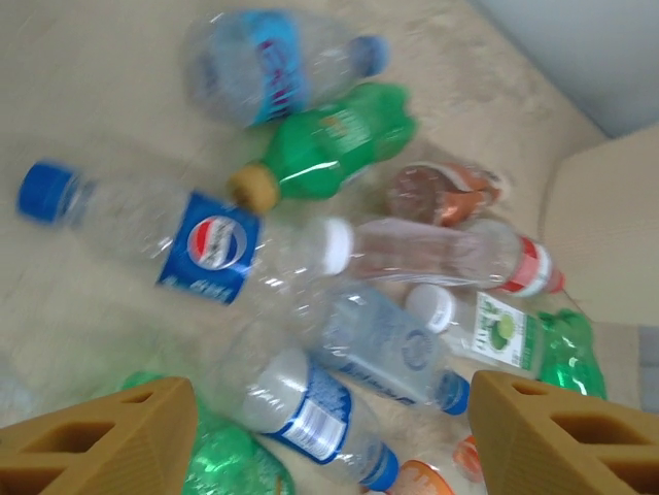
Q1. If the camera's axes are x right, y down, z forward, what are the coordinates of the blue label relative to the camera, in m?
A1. (-0.009, 0.092, 0.225)

